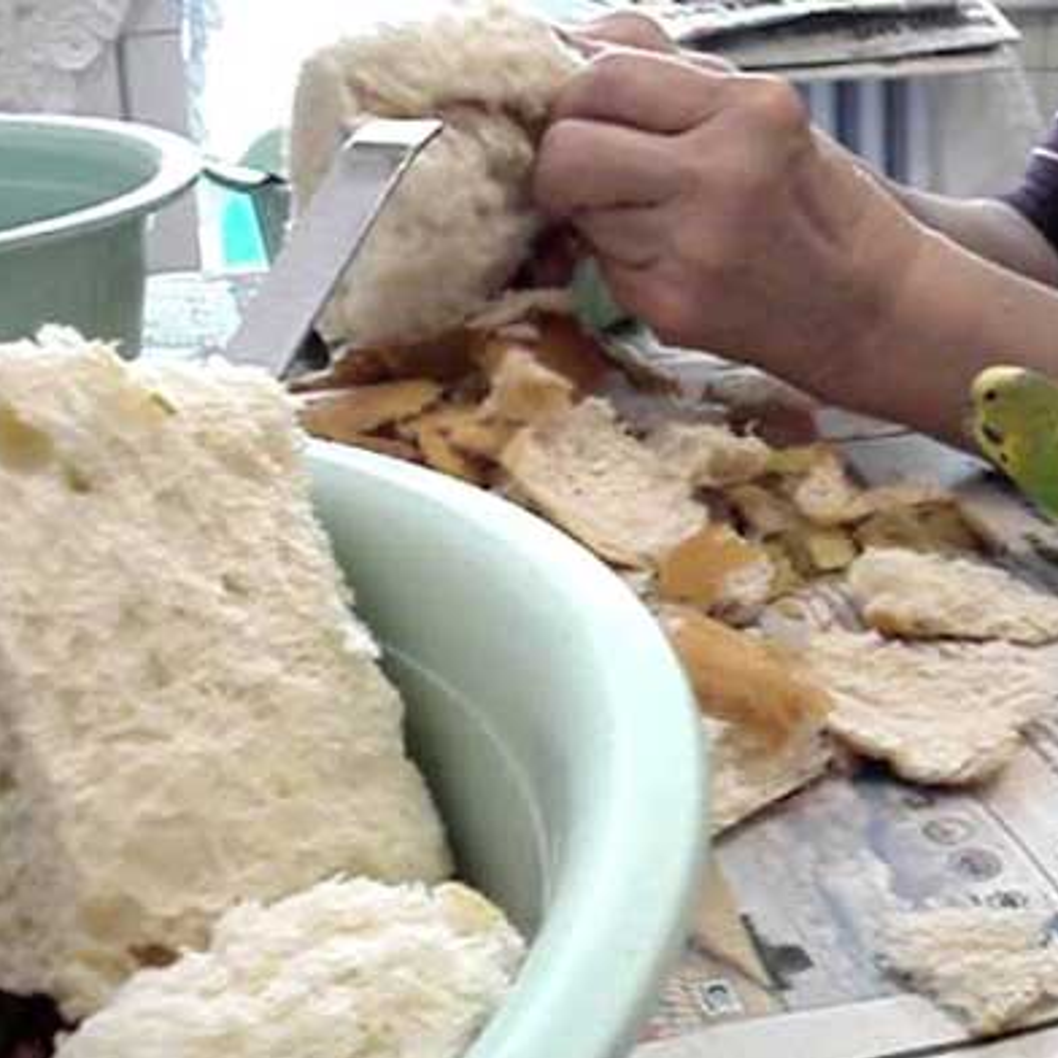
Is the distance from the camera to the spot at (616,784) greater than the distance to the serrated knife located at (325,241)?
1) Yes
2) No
2
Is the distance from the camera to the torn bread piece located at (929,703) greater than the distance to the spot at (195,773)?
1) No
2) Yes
2
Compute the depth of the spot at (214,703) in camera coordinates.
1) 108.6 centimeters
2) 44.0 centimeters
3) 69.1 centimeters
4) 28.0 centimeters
3
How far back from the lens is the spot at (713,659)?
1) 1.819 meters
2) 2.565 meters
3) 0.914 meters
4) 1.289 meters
3
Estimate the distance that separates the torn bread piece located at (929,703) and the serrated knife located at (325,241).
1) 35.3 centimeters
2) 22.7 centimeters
2
